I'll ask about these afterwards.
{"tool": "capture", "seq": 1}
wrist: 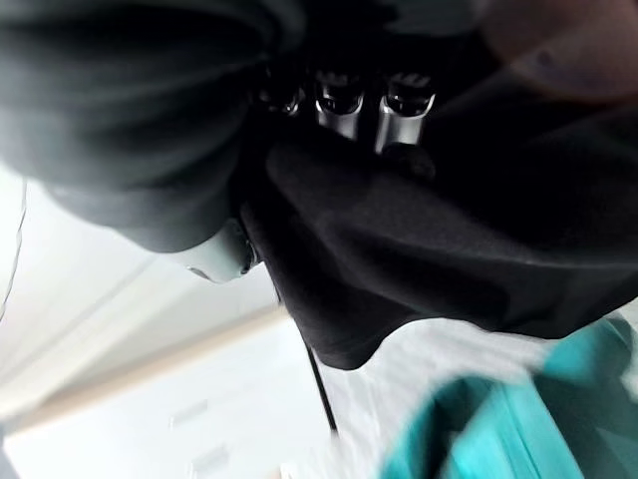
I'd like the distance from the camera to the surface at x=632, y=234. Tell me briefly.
Somewhere near 6.9 centimetres.
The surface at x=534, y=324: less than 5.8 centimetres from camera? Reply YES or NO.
NO
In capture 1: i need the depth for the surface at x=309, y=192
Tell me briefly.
I'd say 6.9 centimetres.
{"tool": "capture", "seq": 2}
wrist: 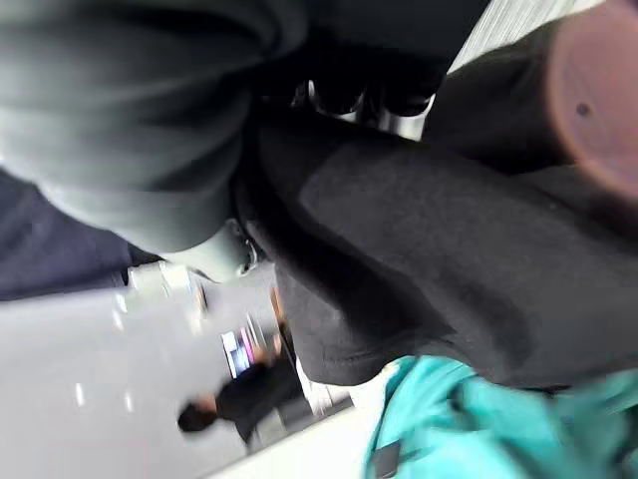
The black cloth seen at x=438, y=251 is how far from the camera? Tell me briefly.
Around 6.9 centimetres.
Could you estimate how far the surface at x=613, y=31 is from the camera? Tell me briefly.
8.7 centimetres.
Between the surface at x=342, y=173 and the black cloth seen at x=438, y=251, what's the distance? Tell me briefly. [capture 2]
roughly 2.8 centimetres
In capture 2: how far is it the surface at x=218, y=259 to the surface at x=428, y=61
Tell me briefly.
Roughly 7.0 centimetres in a straight line.
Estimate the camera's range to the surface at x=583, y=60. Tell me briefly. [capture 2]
Estimated at 9.4 centimetres.
